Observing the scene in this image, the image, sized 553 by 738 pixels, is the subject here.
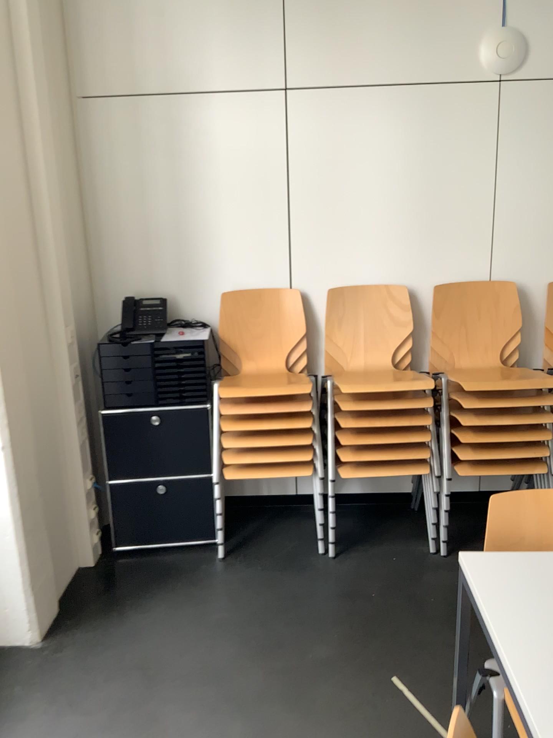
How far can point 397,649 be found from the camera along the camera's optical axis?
7.50ft

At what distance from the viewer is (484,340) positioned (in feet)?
9.95

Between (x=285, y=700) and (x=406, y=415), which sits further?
(x=406, y=415)

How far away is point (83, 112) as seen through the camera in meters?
2.92

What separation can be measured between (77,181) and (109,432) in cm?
122

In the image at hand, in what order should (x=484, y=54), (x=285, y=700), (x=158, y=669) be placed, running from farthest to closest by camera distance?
1. (x=484, y=54)
2. (x=158, y=669)
3. (x=285, y=700)

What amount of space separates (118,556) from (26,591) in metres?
0.68

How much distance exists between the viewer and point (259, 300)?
306cm

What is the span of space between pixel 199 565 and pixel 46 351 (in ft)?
3.91

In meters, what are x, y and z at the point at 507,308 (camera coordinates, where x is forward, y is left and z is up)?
(3.03, -1.14, 0.26)

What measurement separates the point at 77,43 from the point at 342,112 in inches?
49.8

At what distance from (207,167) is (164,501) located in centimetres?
162

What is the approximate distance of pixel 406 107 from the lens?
2.90 metres

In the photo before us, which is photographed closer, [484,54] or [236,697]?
[236,697]

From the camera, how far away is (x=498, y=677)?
1687 mm

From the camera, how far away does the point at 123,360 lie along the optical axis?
2.86 meters

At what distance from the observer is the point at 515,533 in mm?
1673

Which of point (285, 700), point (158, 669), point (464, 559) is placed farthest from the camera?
point (158, 669)

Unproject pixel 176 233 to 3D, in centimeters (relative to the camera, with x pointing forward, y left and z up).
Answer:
(306, 49, 63)

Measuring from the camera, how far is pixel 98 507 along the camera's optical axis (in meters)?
3.21

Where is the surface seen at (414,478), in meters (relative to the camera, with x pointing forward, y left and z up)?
(2.90, -0.66, -0.55)

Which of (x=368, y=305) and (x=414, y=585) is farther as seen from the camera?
(x=368, y=305)

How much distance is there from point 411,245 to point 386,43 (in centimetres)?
93
